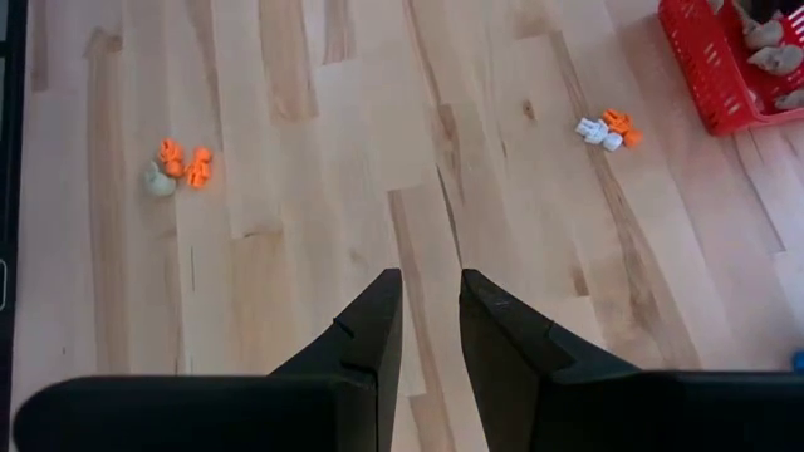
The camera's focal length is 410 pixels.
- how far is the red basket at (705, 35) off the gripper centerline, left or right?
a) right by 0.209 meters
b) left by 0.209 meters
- a)
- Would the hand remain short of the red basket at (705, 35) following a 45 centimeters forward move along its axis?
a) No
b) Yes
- a)
